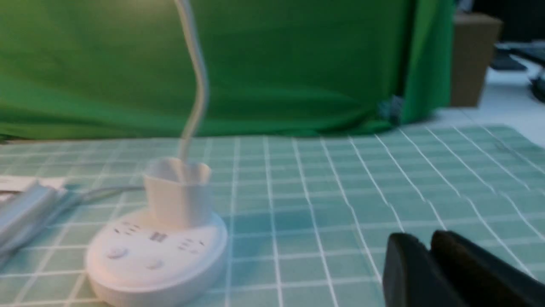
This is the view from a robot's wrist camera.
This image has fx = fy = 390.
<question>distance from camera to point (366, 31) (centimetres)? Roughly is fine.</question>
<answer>61 cm</answer>
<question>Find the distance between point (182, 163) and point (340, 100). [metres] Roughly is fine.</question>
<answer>0.35 m</answer>
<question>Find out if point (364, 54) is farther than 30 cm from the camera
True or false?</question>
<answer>True</answer>
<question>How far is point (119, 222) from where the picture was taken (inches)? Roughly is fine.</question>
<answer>16 in</answer>
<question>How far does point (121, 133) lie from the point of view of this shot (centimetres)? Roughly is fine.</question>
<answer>65 cm</answer>
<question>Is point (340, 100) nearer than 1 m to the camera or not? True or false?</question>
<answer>True</answer>
